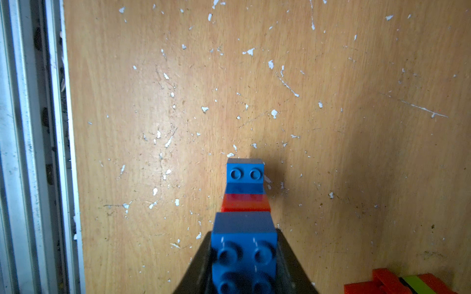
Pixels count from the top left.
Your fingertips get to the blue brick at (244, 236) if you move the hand 0.2 cm right, 2.0 cm up and 1.3 cm back.
